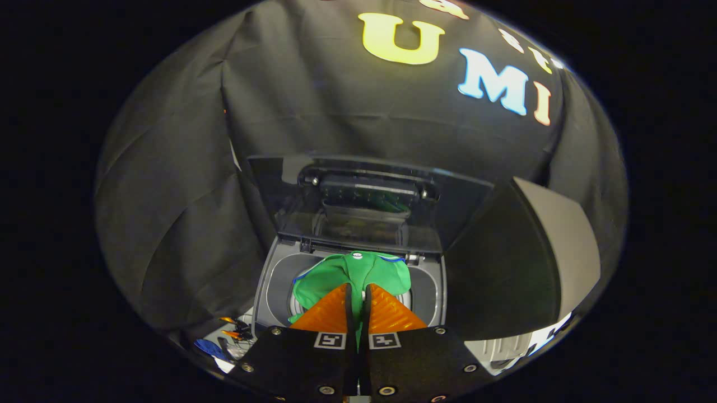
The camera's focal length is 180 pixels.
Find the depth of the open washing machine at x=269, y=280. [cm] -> 32.5
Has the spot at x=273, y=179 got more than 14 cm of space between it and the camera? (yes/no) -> Yes
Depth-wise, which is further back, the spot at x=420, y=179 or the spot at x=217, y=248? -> spot at x=217, y=248
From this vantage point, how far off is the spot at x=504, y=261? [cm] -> 24.6
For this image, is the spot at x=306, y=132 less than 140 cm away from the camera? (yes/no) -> Yes
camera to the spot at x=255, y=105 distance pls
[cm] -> 45.1
